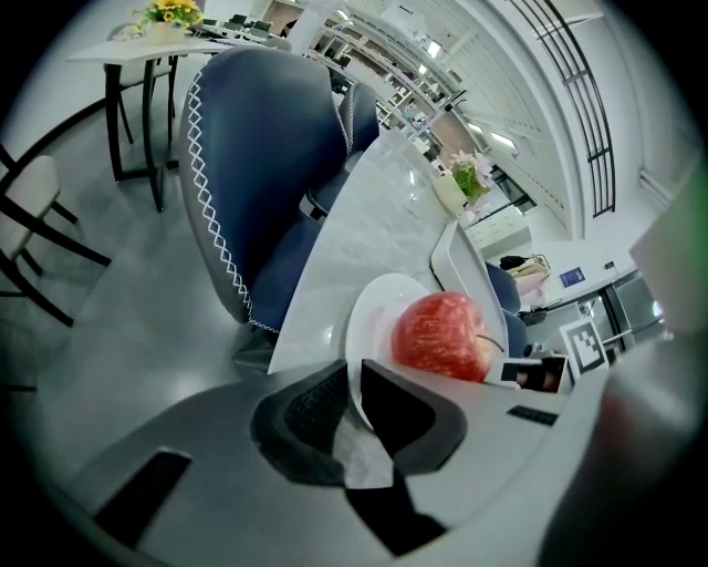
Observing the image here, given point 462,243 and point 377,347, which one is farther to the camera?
point 462,243

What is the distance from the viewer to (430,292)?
22.4 cm

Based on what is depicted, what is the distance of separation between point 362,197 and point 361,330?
165 mm

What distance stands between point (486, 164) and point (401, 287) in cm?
57.7

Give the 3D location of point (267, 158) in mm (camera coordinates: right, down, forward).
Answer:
(-111, -158, 174)

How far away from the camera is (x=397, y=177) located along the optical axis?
32.1 centimetres

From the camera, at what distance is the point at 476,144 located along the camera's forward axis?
4127mm

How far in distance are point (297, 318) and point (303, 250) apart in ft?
1.258

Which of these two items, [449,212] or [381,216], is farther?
[449,212]

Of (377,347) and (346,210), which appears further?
(346,210)

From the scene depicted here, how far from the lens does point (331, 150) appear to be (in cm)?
30.9

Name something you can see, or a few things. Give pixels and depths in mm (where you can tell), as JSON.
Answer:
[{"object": "small white plate", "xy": [372, 321], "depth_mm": 127}, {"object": "red apple", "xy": [440, 336]}]

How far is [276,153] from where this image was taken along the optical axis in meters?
0.184

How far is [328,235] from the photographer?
0.144 meters

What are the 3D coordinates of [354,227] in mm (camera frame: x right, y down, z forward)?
(2, -56, 171)

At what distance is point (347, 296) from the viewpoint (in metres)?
0.132

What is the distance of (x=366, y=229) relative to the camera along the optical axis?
18.2cm

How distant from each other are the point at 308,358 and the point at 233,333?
870 millimetres
